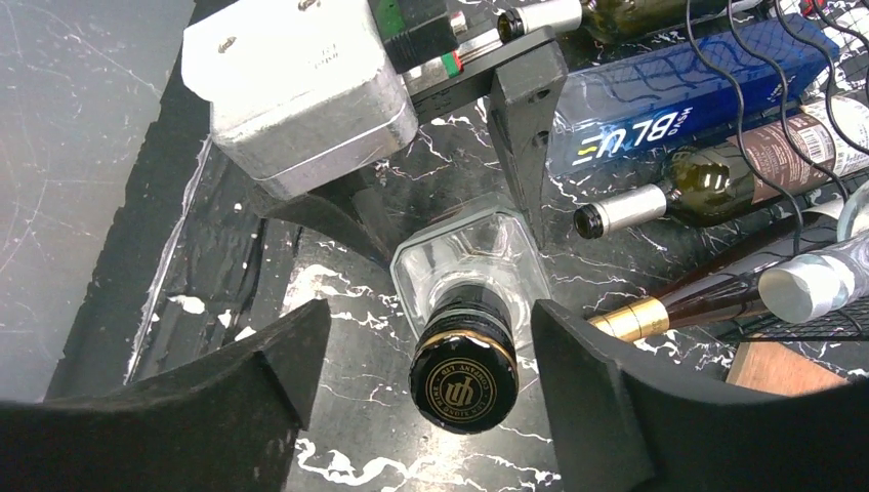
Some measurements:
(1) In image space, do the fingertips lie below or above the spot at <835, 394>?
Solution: above
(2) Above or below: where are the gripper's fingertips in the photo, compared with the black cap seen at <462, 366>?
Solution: above
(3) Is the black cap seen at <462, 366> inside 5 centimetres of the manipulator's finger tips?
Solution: yes
